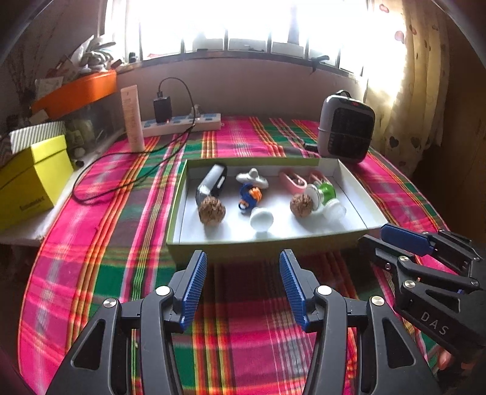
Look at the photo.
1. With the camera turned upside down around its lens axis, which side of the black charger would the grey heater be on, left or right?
left
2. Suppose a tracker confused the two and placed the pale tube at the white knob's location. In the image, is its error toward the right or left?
right
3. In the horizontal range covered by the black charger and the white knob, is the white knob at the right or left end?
right
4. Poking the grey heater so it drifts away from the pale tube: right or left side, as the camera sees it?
left
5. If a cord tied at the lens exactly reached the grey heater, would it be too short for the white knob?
no
